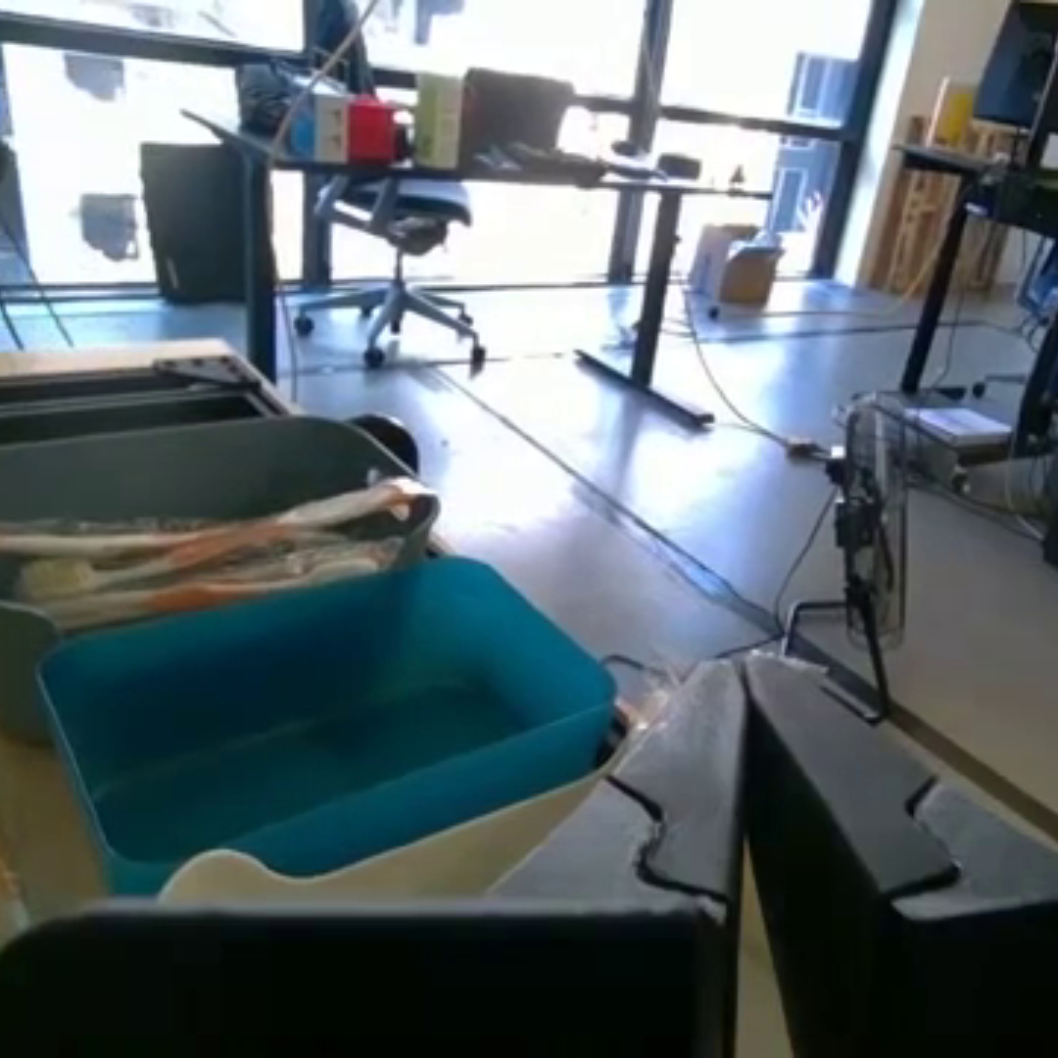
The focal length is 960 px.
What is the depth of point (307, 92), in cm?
204.3
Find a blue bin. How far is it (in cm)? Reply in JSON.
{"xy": [307, 724], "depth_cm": 41.9}
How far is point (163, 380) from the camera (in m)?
0.70
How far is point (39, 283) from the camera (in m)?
3.13
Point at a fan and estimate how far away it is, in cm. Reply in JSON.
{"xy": [868, 465], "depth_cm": 192.9}
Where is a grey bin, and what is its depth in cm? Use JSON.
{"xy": [221, 468], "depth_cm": 49.9}
